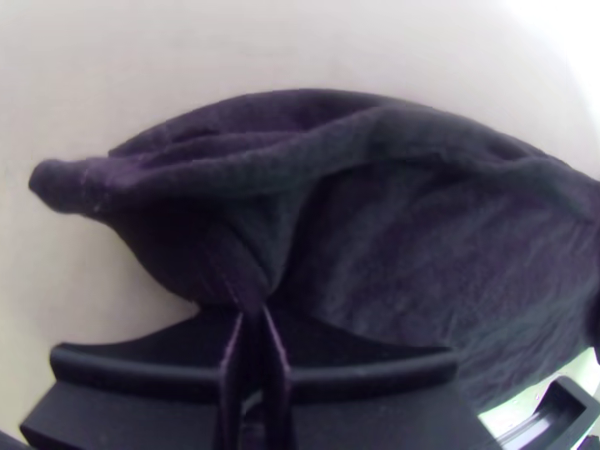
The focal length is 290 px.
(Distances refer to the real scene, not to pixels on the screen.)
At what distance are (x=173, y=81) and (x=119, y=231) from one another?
0.07 meters

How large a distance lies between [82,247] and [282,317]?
0.10 metres

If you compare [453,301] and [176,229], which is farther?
[453,301]

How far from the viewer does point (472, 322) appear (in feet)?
0.48

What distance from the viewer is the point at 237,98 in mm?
107

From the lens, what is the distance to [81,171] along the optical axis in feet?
0.29

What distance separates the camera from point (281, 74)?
11.3 centimetres

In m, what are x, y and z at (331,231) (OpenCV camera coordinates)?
(0.013, 0.003, 0.119)

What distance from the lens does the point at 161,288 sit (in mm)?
109

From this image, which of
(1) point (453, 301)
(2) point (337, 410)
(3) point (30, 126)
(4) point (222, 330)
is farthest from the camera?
(1) point (453, 301)

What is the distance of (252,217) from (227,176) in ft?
0.06

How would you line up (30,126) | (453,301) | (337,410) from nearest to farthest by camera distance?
(337,410) → (30,126) → (453,301)

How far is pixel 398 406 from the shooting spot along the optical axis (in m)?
0.04

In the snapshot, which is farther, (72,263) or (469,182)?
(469,182)

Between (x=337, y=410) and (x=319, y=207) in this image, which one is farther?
(x=319, y=207)

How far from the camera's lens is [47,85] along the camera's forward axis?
88mm

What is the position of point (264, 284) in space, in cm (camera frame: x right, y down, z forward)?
(-1.3, 2.2, 10.5)

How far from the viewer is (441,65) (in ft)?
0.42

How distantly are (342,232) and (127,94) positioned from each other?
0.11m

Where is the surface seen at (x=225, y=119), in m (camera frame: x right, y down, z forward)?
(-0.028, -0.042, 0.106)

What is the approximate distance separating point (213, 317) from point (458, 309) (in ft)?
0.45

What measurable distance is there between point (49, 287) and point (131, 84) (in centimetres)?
10.5

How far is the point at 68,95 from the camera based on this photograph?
0.303 ft
